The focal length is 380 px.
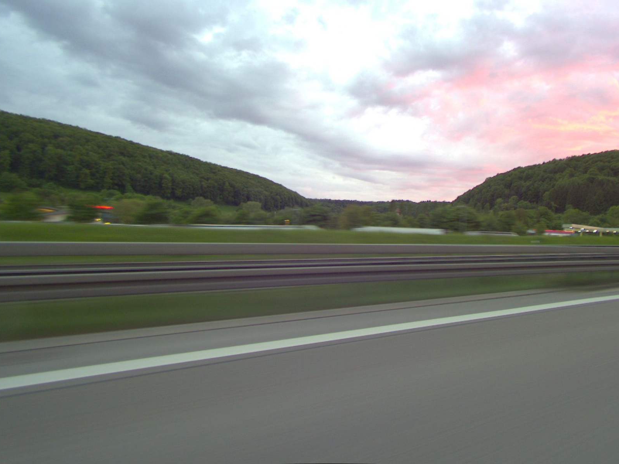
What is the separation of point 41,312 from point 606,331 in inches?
347

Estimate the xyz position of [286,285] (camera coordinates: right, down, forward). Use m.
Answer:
(-0.39, 0.89, 6.69)

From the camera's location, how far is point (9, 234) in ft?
75.3

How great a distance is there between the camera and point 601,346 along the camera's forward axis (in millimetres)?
5221

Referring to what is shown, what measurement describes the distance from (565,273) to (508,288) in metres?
2.53

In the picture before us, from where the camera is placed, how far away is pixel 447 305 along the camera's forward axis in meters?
8.00

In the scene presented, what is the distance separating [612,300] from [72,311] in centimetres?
1157

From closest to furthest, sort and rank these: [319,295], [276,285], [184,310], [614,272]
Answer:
1. [184,310]
2. [276,285]
3. [319,295]
4. [614,272]

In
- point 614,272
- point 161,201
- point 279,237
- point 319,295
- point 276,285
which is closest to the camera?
point 276,285

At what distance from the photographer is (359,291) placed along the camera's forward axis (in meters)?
7.85

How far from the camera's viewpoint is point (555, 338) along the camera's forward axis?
5.63m

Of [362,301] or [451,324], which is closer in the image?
[451,324]

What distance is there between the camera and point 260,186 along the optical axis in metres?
38.9

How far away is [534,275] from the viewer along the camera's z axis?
1009 cm

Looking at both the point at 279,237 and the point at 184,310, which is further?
the point at 279,237

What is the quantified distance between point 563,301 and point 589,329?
9.64ft

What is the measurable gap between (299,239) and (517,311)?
80.0 feet

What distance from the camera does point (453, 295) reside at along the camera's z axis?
8.60m

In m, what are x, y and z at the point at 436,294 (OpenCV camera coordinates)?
(2.89, 1.35, 8.43)

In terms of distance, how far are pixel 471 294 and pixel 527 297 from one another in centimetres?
174

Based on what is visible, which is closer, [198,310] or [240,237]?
[198,310]

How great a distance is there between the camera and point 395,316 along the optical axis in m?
7.06

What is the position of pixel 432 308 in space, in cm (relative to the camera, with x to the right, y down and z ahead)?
(255, 153, 774)
